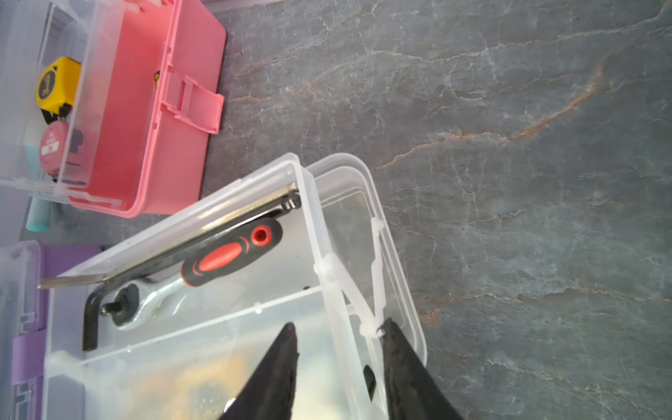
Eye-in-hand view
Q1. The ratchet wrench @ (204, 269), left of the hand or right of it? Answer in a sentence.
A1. Relative to the gripper, the ratchet wrench @ (204, 269) is on the left.

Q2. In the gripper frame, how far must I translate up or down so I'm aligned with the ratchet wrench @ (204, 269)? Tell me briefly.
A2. Move the gripper 0.027 m down.

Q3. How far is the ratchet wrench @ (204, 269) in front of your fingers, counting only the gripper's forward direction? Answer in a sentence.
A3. Along where the gripper points, the separation between its tips and the ratchet wrench @ (204, 269) is 0.070 m.

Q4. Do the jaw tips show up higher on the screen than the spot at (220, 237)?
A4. No.

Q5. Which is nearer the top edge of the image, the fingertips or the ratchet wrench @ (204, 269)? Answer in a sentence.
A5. The ratchet wrench @ (204, 269) is nearer the top of the image than the fingertips.

